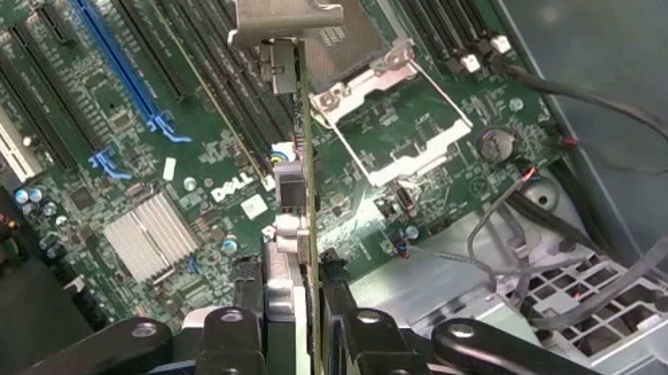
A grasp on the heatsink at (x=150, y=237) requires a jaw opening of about 45 mm.
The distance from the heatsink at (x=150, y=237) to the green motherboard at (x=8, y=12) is 159 mm.
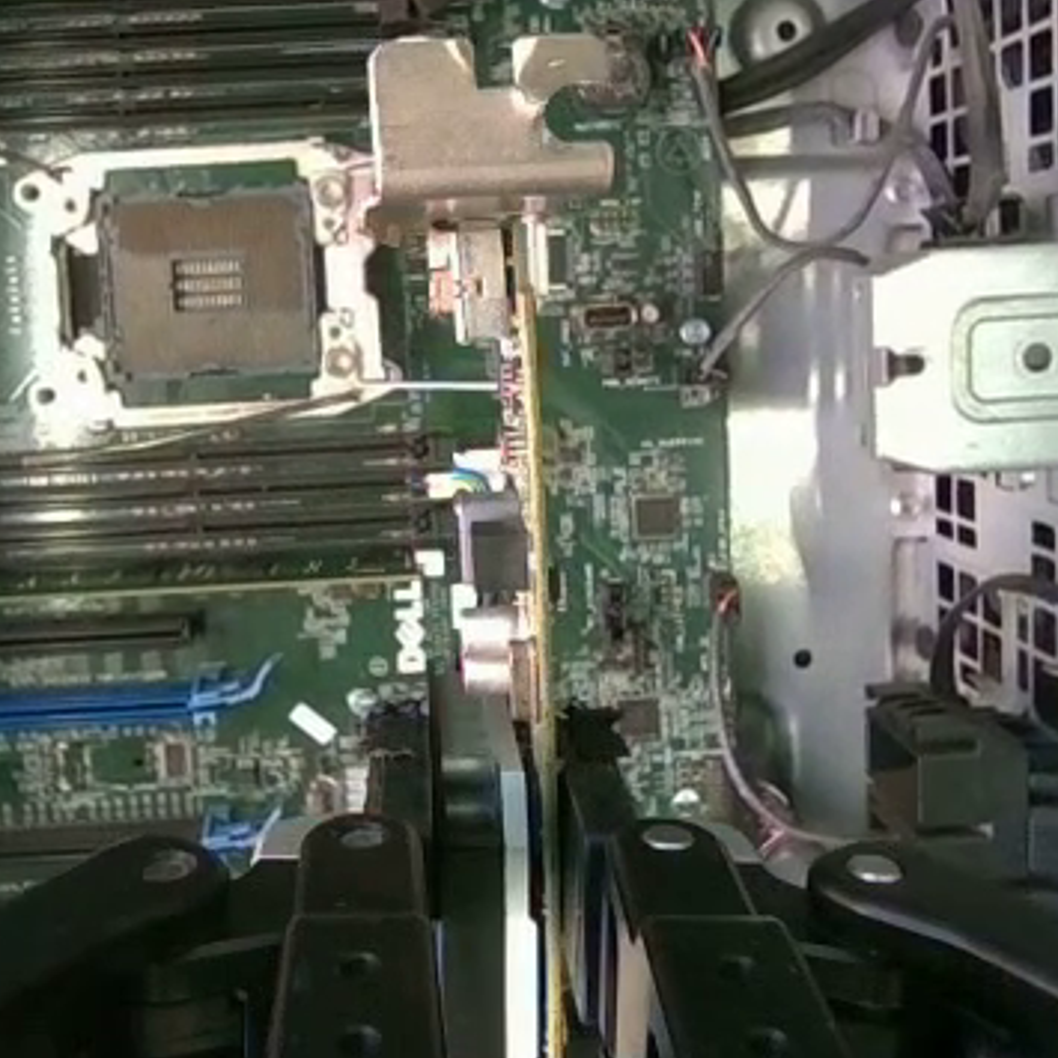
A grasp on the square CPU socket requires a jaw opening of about 56 mm.
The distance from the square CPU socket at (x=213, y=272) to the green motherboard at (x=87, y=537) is 81 mm.
